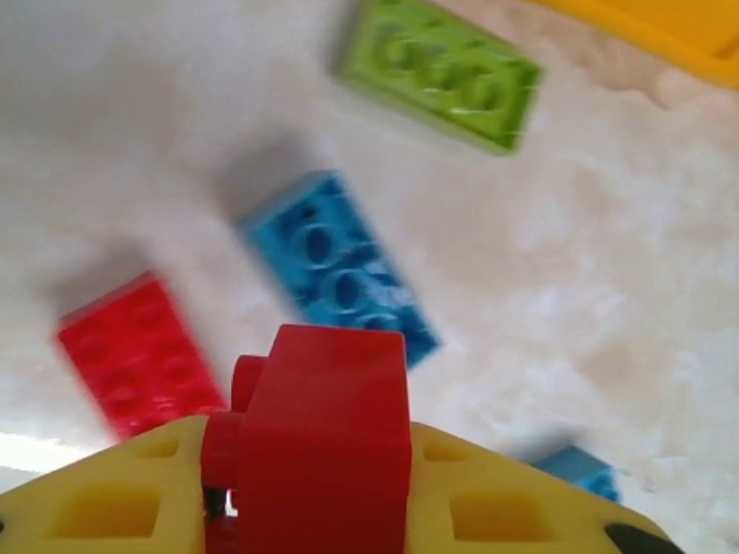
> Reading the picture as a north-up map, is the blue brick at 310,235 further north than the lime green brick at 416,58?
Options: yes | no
no
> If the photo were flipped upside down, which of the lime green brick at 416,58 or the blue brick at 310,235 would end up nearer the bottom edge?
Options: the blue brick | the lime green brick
the lime green brick
